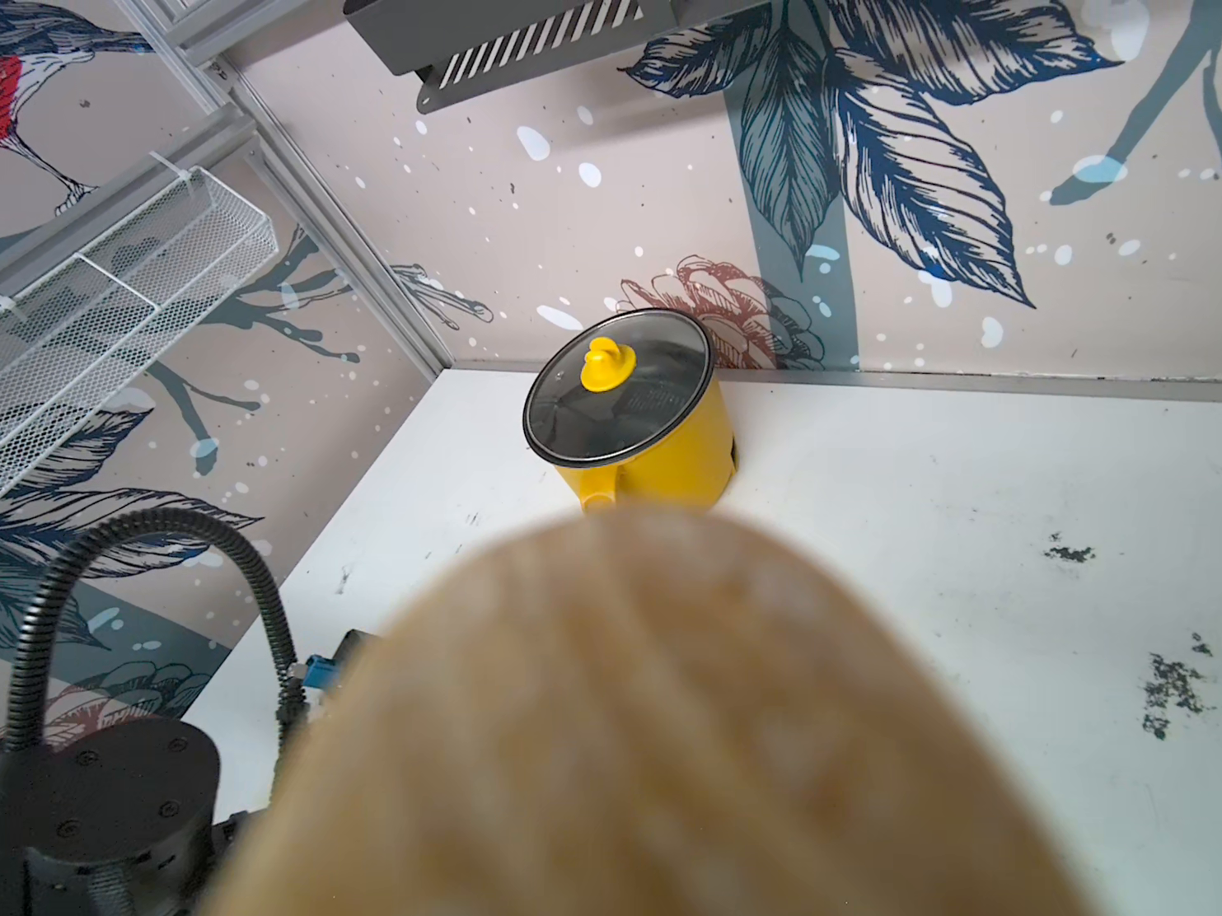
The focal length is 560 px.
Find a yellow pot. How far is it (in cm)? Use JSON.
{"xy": [625, 413], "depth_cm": 43.5}
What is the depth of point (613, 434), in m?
0.429
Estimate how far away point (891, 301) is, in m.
0.508
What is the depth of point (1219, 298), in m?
0.400
